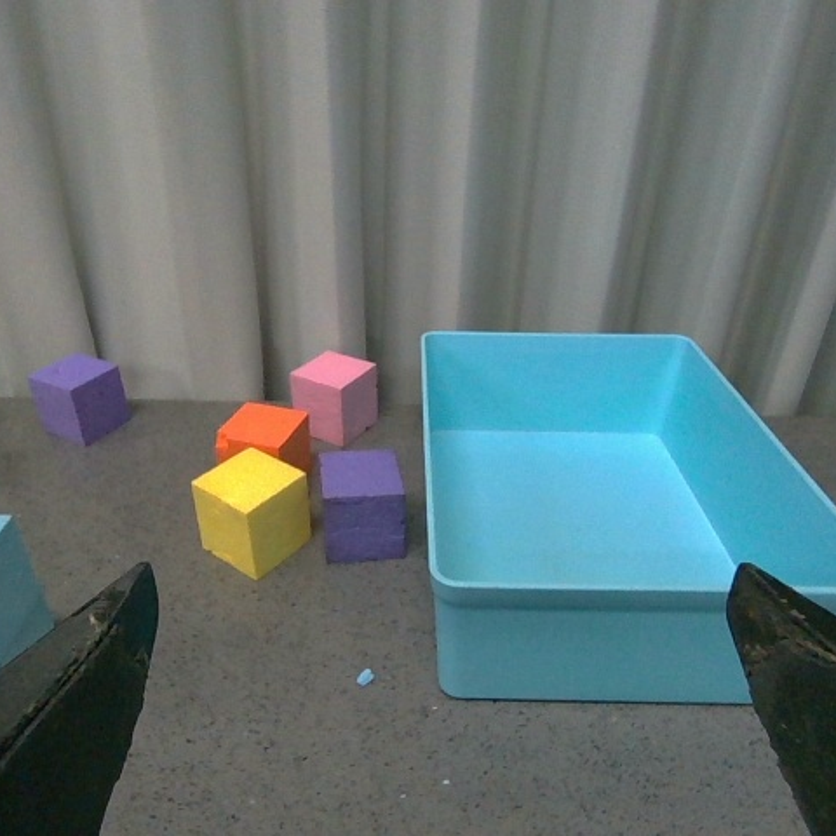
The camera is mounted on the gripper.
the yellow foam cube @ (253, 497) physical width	93 millimeters.
